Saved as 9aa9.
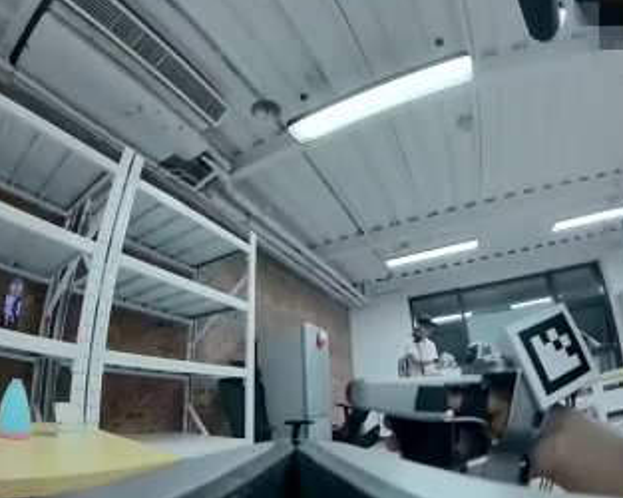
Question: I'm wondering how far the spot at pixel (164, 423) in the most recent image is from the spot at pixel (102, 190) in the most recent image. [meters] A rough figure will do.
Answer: That's roughly 1.6 m.

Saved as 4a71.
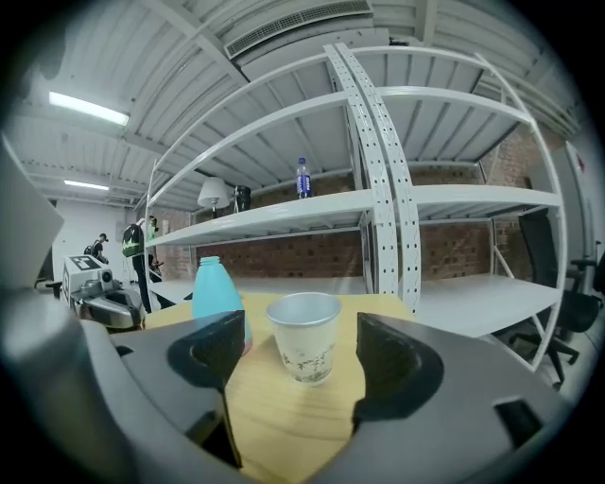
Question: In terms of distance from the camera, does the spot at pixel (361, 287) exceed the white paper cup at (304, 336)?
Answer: Yes

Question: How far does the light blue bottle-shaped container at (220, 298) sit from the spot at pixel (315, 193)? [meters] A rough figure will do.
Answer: 1.0 m or so.

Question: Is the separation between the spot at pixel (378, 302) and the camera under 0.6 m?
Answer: Yes

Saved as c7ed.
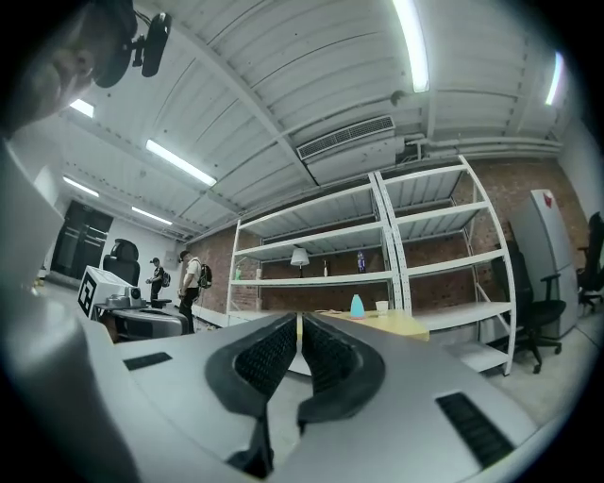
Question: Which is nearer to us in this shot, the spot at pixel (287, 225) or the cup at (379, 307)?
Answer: That's the cup at (379, 307).

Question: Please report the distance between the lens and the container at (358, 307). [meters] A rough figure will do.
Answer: Approximately 0.8 m.

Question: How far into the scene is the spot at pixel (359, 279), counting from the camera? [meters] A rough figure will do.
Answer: I'd estimate 1.1 m.

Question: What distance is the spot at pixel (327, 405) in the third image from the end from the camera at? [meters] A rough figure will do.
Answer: Looks like 2.6 m.

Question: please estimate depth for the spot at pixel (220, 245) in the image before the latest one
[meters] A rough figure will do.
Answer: I'd say 1.5 m.

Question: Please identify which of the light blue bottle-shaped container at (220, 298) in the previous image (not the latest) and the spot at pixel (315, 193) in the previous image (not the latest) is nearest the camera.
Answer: The light blue bottle-shaped container at (220, 298) in the previous image (not the latest), I think.

